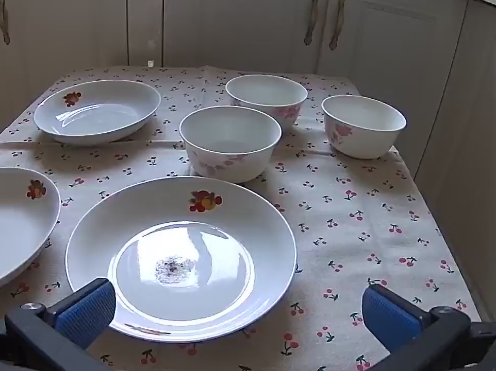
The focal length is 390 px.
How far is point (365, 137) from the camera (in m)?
0.441
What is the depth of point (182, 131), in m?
0.410
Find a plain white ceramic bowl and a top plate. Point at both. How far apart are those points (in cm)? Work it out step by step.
Plain white ceramic bowl: pixel (228, 141), depth ≈ 46.1 cm
Top plate: pixel (197, 257), depth ≈ 32.4 cm
Offset in the image plane ≈ 12.0 cm
Depth offset = 46.1 - 32.4 = 13.7 cm
Straight-line distance = √(offset in the image plane² + depth offset²) = √(12.0² + 13.7²) = 18.2 cm
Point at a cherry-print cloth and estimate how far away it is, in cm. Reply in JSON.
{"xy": [360, 220], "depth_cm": 38.3}
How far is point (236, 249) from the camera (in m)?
0.333
